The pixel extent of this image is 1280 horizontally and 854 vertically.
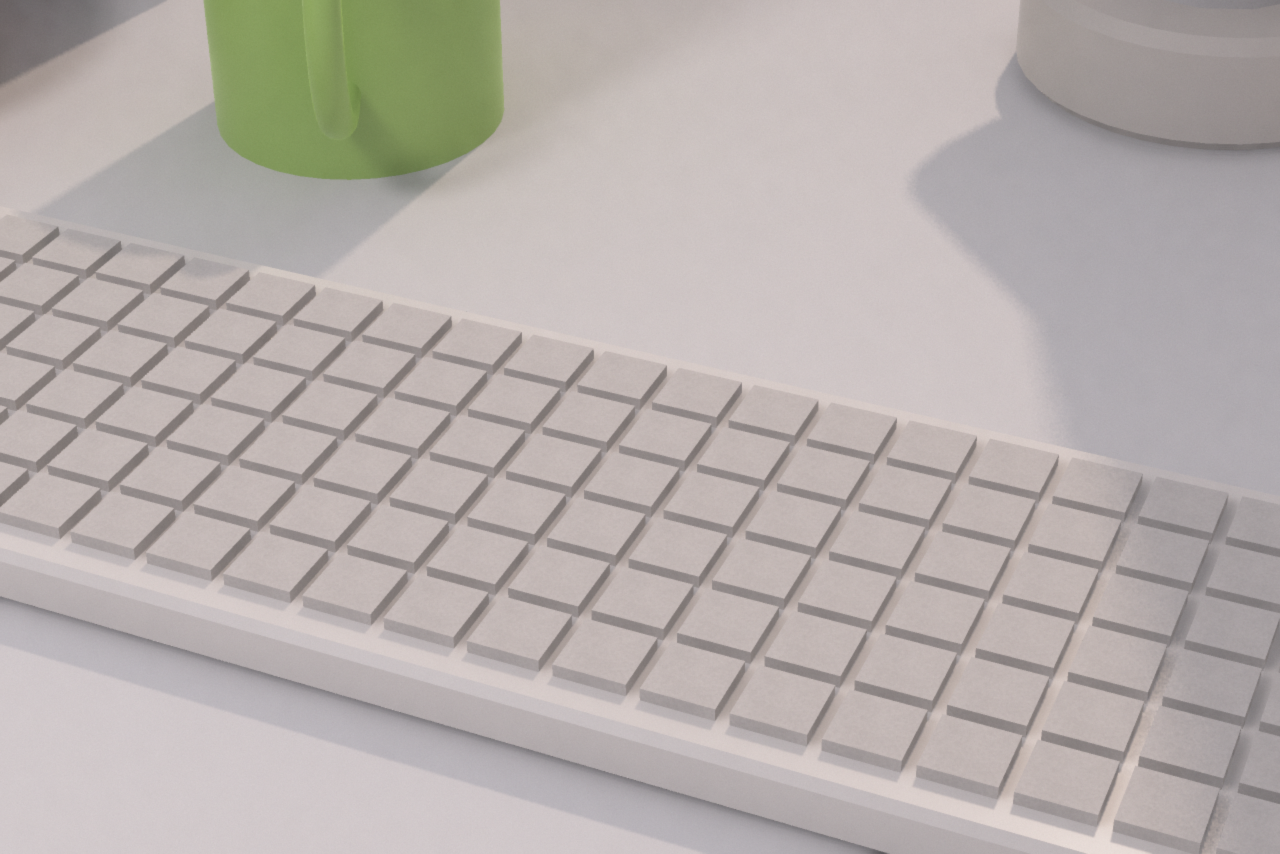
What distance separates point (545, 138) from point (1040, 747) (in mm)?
304

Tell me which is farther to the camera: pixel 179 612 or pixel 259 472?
pixel 259 472

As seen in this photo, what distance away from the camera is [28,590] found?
533 mm

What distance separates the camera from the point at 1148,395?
0.605 meters

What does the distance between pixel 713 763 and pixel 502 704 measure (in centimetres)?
4.5

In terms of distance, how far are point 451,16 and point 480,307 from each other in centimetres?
9.4

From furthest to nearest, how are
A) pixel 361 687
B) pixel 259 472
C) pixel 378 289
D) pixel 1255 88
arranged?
pixel 1255 88 → pixel 378 289 → pixel 259 472 → pixel 361 687

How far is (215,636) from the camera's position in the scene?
1.692 feet

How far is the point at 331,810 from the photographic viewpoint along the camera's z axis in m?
0.484

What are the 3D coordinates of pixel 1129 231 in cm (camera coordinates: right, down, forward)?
(13.3, -5.3, 67.2)

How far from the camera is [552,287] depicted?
0.649m

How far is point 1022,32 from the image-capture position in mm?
742

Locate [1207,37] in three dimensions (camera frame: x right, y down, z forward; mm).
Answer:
(158, -109, 692)

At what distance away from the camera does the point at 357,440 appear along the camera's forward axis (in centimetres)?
56.3

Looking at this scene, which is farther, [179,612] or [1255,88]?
[1255,88]

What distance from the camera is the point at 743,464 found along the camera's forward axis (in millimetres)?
551

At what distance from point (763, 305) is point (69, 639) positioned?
20.5 cm

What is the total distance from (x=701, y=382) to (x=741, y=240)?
99 millimetres

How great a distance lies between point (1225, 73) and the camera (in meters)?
0.693

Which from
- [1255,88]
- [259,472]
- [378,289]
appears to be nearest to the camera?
[259,472]

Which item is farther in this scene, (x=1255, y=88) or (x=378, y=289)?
(x=1255, y=88)

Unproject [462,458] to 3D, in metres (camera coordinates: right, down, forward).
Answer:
(-0.040, 0.007, 0.554)

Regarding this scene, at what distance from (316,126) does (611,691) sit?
0.836ft
